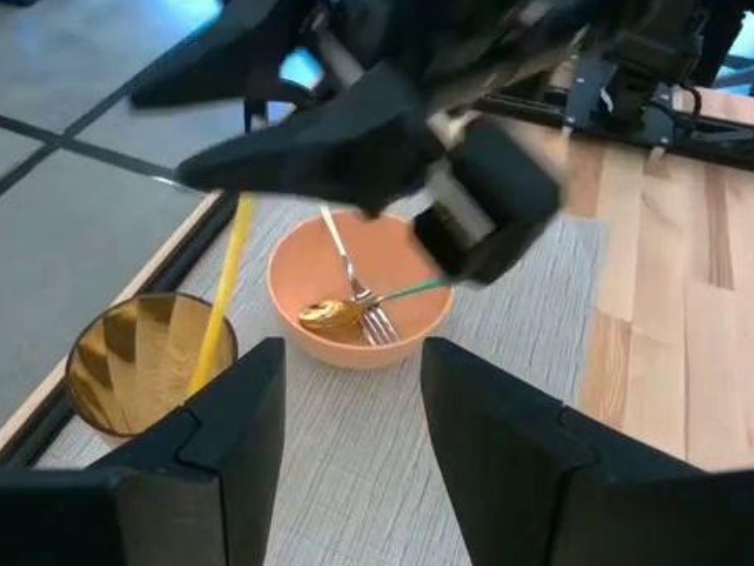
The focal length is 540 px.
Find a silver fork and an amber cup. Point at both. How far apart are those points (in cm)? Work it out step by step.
Silver fork: at (358, 292), depth ≈ 47.0 cm
Amber cup: at (140, 363), depth ≈ 30.4 cm
Gap in the image plane ≈ 14.3 cm
Depth gap = 47.0 − 30.4 = 16.6 cm
Straight-line distance = √(gap in the image plane² + depth gap²) = √(14.3² + 16.6²) = 21.9 cm
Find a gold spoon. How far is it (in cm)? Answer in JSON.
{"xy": [327, 313], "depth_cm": 45.9}
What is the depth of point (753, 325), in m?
0.48
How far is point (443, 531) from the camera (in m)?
0.37
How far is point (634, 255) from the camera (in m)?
0.54
